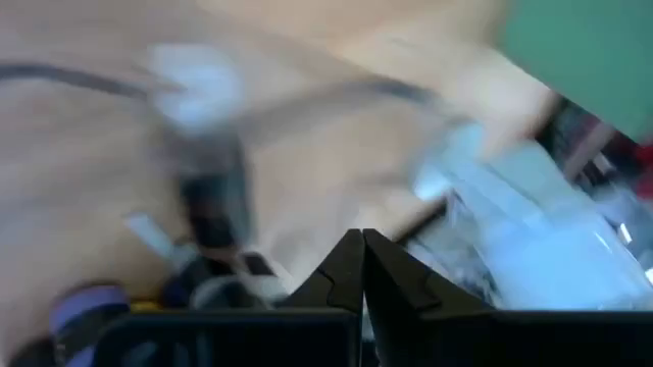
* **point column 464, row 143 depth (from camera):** 0.325 m.
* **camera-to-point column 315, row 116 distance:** 0.187 m.
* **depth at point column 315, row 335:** 0.035 m.
